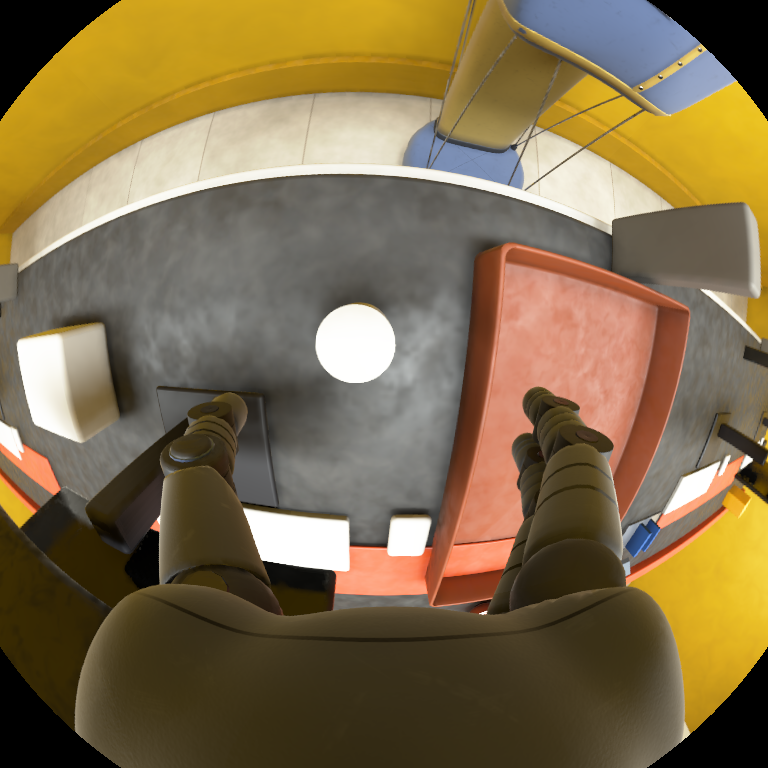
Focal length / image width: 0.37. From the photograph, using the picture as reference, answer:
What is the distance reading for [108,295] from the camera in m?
0.353

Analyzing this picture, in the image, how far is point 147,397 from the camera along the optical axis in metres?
0.424

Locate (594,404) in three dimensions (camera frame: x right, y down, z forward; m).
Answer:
(0.424, 0.041, 0.454)

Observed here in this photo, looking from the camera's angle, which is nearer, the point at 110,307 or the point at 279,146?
the point at 110,307

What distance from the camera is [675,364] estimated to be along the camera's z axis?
353 mm

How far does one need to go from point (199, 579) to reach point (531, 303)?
47.8 cm

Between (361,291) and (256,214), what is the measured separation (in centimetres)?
20.9

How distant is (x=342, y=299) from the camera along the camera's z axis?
1.281ft

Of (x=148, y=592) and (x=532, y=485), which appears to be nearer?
(x=148, y=592)

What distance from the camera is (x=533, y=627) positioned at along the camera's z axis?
24 mm

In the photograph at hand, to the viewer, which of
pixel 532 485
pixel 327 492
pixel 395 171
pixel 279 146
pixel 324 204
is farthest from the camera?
pixel 279 146

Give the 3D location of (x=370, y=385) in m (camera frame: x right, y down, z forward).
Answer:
(-0.021, 0.002, 0.432)

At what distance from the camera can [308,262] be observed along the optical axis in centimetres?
37.1

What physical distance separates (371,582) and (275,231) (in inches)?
29.97

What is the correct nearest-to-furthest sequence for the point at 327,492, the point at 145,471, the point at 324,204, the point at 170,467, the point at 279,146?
the point at 170,467 < the point at 145,471 < the point at 324,204 < the point at 327,492 < the point at 279,146

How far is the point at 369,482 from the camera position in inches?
19.24

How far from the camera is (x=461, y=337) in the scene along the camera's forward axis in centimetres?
41.3

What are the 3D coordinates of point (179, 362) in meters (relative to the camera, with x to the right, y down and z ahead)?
(-0.364, -0.038, 0.406)

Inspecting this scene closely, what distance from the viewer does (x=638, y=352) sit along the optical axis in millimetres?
424

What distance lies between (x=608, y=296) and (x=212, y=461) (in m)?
0.598

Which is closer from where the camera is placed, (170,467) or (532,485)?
(170,467)

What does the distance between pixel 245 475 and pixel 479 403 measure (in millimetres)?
425

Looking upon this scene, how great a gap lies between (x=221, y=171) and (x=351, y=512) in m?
1.617
